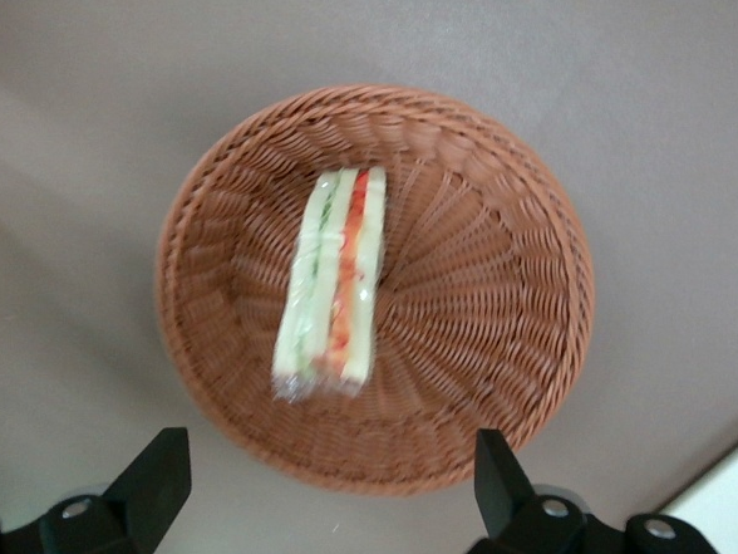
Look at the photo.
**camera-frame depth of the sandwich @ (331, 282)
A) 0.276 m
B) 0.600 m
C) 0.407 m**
A)

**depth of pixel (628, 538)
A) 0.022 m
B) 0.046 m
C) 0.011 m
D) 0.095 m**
D)

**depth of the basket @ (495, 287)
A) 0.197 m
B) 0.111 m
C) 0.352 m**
C)

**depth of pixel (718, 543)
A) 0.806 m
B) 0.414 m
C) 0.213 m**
B)

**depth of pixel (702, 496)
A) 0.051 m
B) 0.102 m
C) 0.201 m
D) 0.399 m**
D)

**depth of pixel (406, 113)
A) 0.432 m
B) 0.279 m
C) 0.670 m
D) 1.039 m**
B)

